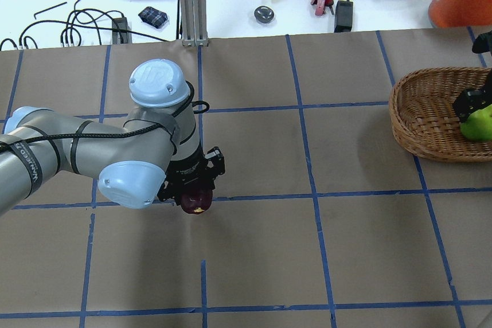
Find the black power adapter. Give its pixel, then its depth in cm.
(343, 20), 115.2 cm
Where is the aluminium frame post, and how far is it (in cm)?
(192, 12), 97.2 cm
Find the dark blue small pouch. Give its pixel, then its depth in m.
(153, 17), 1.208 m
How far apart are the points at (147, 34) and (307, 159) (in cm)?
64.9
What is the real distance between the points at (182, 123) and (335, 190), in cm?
46.6
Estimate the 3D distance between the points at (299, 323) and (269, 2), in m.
0.96
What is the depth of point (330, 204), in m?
0.86
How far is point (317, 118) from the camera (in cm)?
95.2
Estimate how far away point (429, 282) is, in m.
0.79
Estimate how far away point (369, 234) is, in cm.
83.2
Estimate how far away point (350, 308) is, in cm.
77.2
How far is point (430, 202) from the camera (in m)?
0.85
